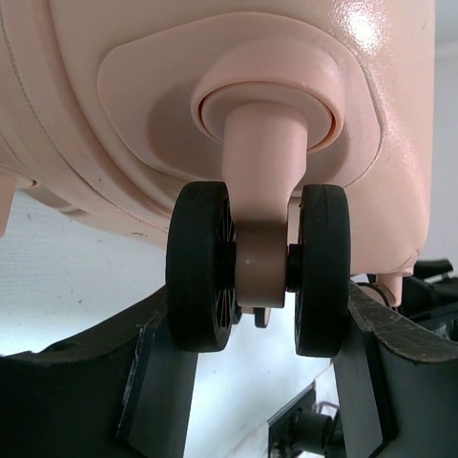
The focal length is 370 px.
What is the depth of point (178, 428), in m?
0.110
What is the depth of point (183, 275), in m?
0.100
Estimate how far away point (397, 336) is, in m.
0.078
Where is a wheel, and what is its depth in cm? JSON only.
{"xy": [200, 250], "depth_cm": 10.3}
